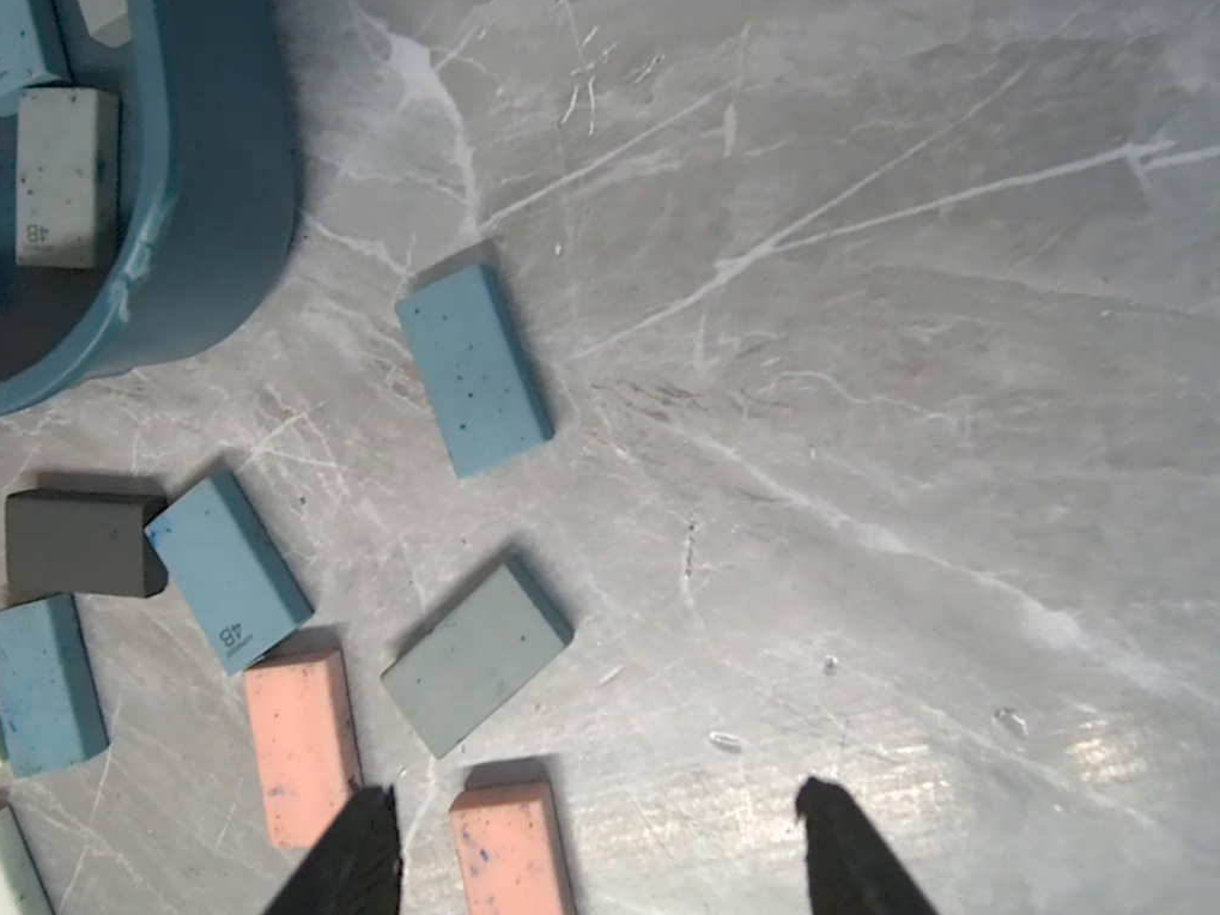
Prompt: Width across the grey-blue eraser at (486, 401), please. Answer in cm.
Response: 2.5 centimetres.

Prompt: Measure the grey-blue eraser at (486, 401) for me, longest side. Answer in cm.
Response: 4.4 centimetres.

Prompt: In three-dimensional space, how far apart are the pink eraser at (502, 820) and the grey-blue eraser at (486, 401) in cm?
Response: 9.6 centimetres.

